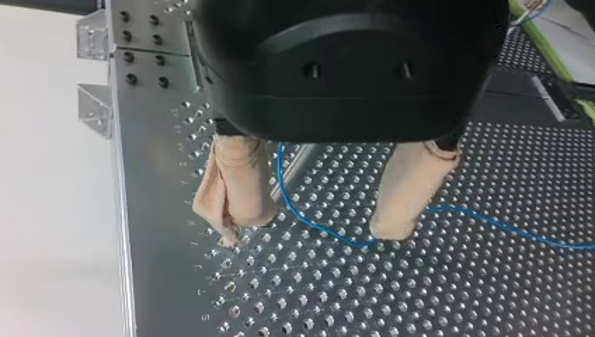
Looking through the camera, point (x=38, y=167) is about 0.342m away.
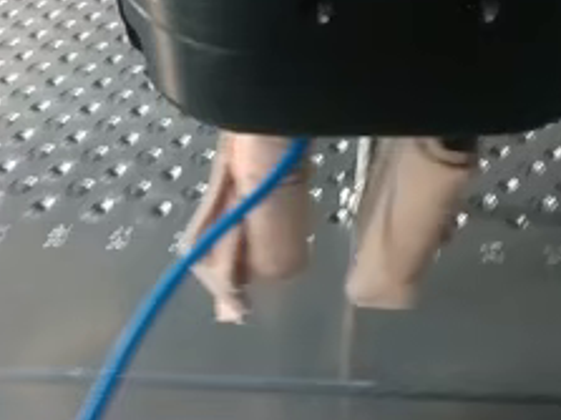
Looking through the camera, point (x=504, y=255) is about 0.240m away.
